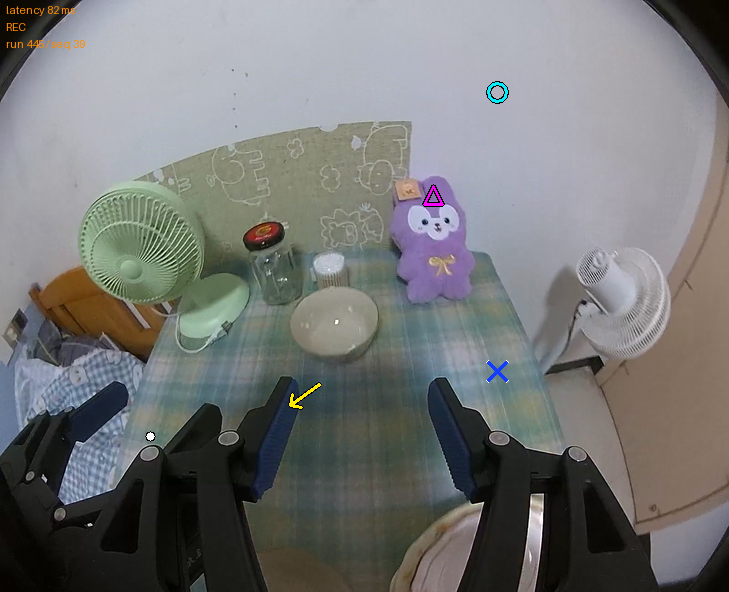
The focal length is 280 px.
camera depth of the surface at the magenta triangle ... 45 cm
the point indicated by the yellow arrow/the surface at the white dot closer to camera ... the point indicated by the yellow arrow
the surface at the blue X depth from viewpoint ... 38 cm
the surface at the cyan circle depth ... 33 cm
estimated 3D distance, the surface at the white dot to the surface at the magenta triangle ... 63 cm
